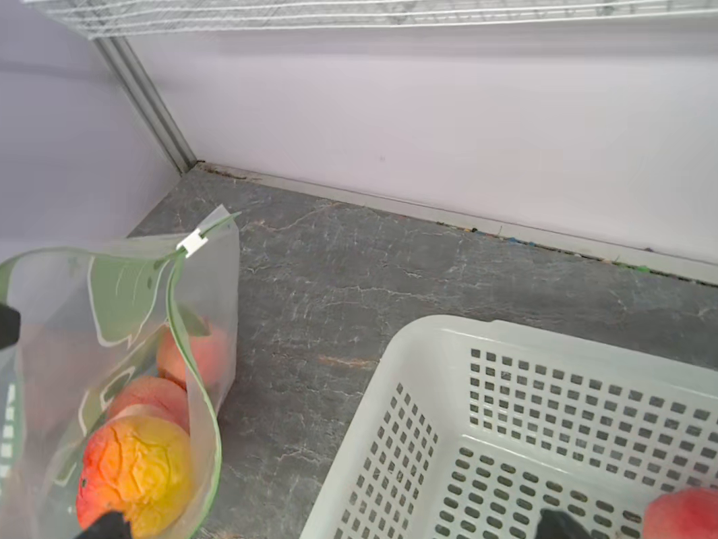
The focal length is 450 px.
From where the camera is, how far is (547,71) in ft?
1.253

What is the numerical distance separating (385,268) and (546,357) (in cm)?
23.8

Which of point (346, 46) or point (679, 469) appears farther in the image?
point (346, 46)

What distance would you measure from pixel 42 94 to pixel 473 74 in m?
0.563

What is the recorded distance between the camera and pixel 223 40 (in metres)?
0.549

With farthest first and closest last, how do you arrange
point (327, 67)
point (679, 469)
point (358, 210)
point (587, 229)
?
point (358, 210), point (327, 67), point (587, 229), point (679, 469)

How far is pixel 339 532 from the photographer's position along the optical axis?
267 mm

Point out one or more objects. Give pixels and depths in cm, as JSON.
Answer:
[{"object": "yellow-red peach", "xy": [136, 471], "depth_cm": 24.0}]

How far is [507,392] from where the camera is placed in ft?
1.070

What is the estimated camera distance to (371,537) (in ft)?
0.951

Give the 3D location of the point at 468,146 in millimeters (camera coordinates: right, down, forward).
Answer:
(109, -116, 471)

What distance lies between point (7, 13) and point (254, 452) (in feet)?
1.926

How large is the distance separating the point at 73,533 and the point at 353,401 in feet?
0.766

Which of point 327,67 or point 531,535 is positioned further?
point 327,67

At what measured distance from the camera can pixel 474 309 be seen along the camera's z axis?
0.447 meters

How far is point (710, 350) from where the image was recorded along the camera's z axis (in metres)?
0.371

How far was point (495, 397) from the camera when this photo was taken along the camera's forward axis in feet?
1.090

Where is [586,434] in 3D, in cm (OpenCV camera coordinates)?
(15.1, 10.3, 31.1)
